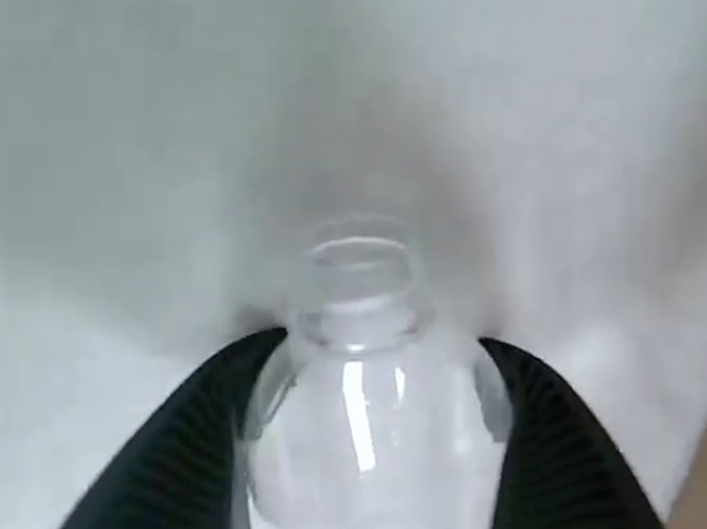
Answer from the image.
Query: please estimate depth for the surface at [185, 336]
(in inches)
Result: 5.4in
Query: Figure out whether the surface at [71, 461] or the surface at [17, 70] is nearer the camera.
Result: the surface at [17, 70]
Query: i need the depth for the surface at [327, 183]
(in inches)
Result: 5.0in
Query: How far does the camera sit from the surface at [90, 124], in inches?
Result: 4.5in
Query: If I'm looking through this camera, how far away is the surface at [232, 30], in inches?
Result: 4.3in
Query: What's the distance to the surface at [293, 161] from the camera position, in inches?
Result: 4.8in
